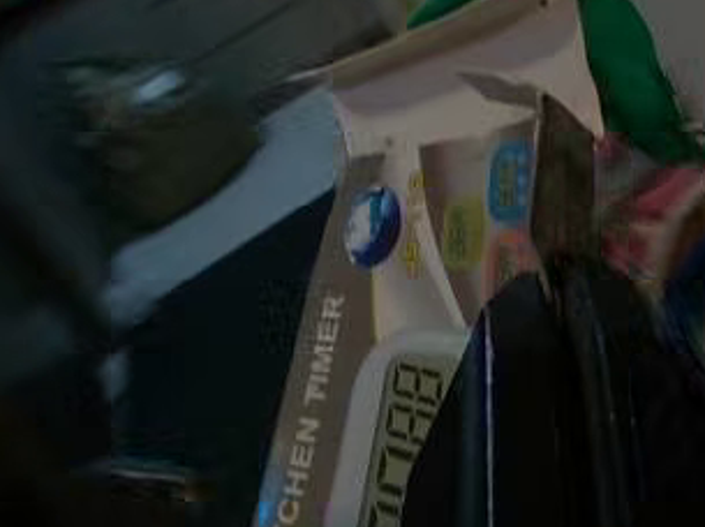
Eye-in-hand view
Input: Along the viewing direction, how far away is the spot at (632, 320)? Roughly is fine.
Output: I'd say 0.09 meters.
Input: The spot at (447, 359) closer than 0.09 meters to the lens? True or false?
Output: false
